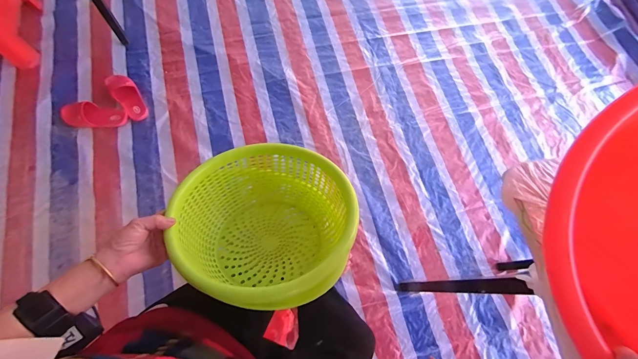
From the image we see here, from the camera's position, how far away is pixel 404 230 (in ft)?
3.631

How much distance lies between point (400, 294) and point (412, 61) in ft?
3.302

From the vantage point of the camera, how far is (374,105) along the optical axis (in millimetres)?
1280

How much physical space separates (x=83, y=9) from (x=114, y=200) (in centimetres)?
78.7

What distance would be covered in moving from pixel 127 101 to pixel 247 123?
0.436m

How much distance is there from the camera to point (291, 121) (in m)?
1.207

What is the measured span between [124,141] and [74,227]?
12.86 inches

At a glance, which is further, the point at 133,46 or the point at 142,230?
the point at 133,46

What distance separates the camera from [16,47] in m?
1.079

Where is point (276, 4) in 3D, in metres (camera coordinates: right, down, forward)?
(-0.201, -0.832, 1.427)

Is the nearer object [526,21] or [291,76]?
[291,76]

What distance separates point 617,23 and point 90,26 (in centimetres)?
237.7

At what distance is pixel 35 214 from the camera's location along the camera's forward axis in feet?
3.137

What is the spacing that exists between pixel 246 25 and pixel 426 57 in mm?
828

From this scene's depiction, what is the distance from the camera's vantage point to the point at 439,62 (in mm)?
1386

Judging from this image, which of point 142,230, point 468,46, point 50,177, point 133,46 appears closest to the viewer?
point 142,230

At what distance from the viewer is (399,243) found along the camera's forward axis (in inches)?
43.33

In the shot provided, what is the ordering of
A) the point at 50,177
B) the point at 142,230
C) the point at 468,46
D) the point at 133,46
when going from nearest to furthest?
1. the point at 142,230
2. the point at 50,177
3. the point at 133,46
4. the point at 468,46

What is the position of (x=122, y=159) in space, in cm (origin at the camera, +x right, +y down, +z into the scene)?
(-69.1, -7.0, 105.7)

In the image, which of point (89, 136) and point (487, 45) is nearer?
point (89, 136)

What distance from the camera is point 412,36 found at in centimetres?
142.4

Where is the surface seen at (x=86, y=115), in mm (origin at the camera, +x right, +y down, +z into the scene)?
(-815, -225, 1052)

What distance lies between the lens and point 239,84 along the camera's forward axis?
1249 millimetres
